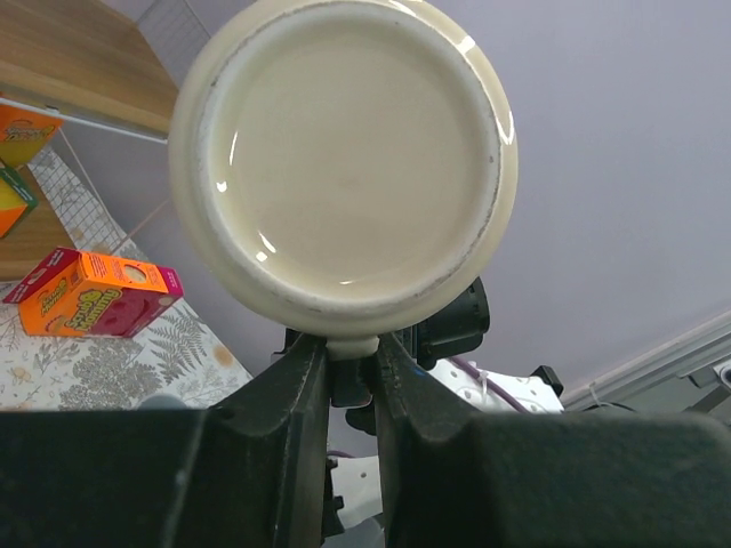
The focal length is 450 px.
Tell me the distance from the camera to the spot at column 697, row 478. Measure in cm. Round it. Reply in plain English.
The spot at column 697, row 478 has a depth from the camera of 3 centimetres.
Tell me how far into the scene the spot at column 707, row 349 sits, measured from the camera. Measure in cm. Round it. Reply in plain English.
The estimated depth of the spot at column 707, row 349 from the camera is 69 centimetres.
Figure out the depth difference between the spot at column 567, row 381 and the closer spot at column 238, row 170
Measure in cm. Round it. Reply in plain English.
Relative to the camera, the spot at column 567, row 381 is deeper than the spot at column 238, row 170 by 65 centimetres.
Seen from the camera, which is farther off, the spot at column 83, row 188 or the orange box at column 91, row 295? Reply in plain English.
Of the two, the spot at column 83, row 188 and the orange box at column 91, row 295, the farther is the spot at column 83, row 188.
The spot at column 166, row 335 is how far from the camera? Measure in cm. Round it. Reply in plain English.
The camera depth at the spot at column 166, row 335 is 65 centimetres.
Are the camera and the spot at column 539, row 347 less than 49 centimetres apart? Return a boolean.
false
